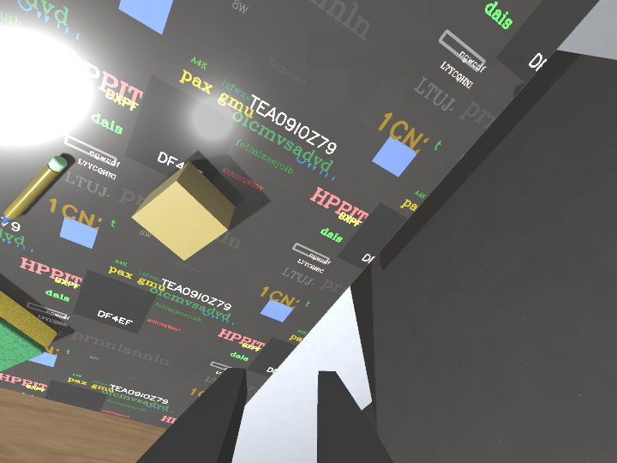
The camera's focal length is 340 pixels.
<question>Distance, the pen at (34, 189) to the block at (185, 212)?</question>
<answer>5.0 inches.</answer>
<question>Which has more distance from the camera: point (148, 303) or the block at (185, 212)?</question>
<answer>Point (148, 303).</answer>
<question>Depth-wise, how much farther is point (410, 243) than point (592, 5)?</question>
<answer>26.0 inches.</answer>
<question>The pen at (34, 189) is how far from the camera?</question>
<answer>10.6 inches.</answer>
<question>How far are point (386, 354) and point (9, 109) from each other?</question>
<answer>29.7 inches.</answer>
